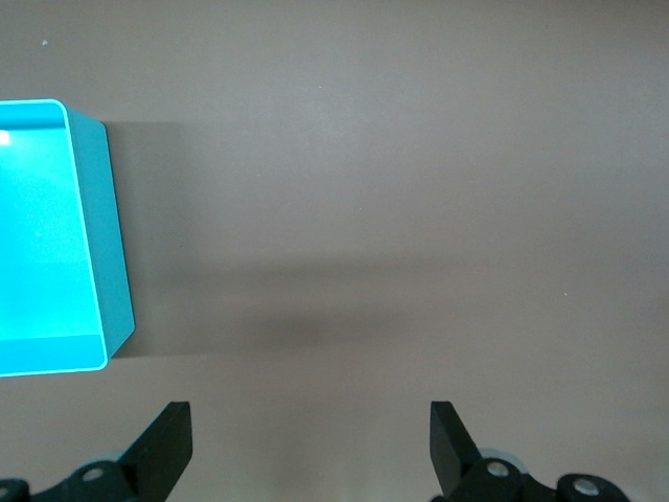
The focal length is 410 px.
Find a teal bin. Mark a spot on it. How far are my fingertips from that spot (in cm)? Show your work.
Where the fingertips would meet: pixel (312, 408), depth: about 16.4 cm
Teal bin: pixel (66, 307), depth: about 58.9 cm
Ahead = object depth - fingertip depth = 58.9 - 16.4 = 42.5 cm
Right of the fingertips: about -38.8 cm
Down from the fingertips: about 1.5 cm
Distance = sqrt(ahead^2 + right^2 + down^2) = sqrt(42.5^2 + (-38.8)^2 + 1.5^2) = 57.6 cm
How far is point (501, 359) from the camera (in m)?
0.645
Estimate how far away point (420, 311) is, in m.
0.621
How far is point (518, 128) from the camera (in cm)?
57.2
